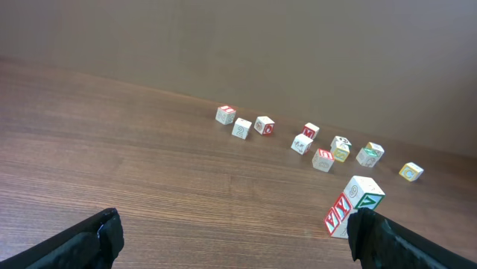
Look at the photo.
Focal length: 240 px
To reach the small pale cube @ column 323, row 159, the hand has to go right.
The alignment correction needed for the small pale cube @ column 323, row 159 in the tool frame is 163 millimetres right and 175 millimetres down.
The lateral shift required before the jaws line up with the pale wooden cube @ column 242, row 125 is 7 millimetres right.
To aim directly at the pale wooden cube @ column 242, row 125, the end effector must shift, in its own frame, down.
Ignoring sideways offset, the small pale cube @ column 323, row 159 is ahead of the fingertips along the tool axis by 327 millimetres.
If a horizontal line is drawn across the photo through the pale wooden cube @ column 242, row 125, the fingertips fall below it.
